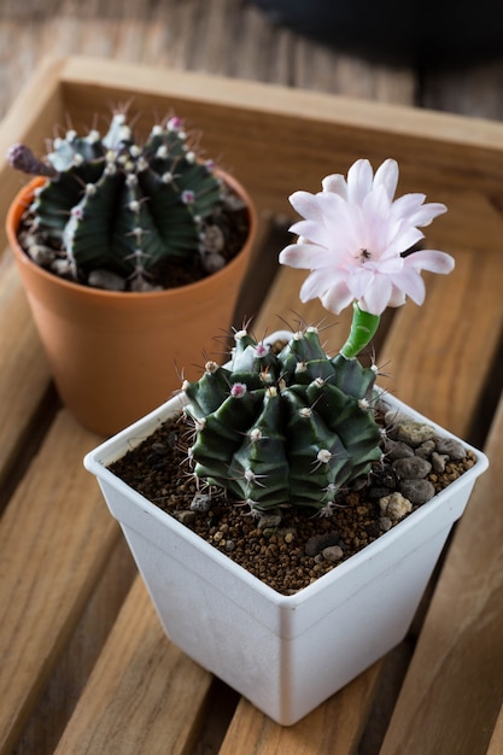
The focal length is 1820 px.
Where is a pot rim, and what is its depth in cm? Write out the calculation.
Pixel: (206, 548)
Endpoints: (87, 468), (471, 483)
Span in the image = √((471 - 87)² + (483 - 468)²) = 384 px
Real span ≈ 10.0 cm
Depth = focal length · real span / span in the image = 1820 · 10.0 / 384 = 47.4 cm
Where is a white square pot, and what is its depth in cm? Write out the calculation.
Pixel: (269, 619)
Endpoints: (139, 568), (414, 612)
Span in the image = √((414 - 139)² + (612 - 568)²) = 278 px
Real span ≈ 7.3 cm
Depth = focal length · real span / span in the image = 1820 · 7.3 / 278 = 47.8 cm
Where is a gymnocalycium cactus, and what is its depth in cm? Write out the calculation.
Pixel: (297, 384)
Endpoints: (249, 504), (396, 164)
Span in the image = √((396 - 249)² + (504 - 164)²) = 370 px
Real span ≈ 9.1 cm
Depth = focal length · real span / span in the image = 1820 · 9.1 / 370 = 44.8 cm
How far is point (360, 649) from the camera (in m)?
0.498
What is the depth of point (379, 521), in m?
0.463
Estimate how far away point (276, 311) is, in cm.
63.5
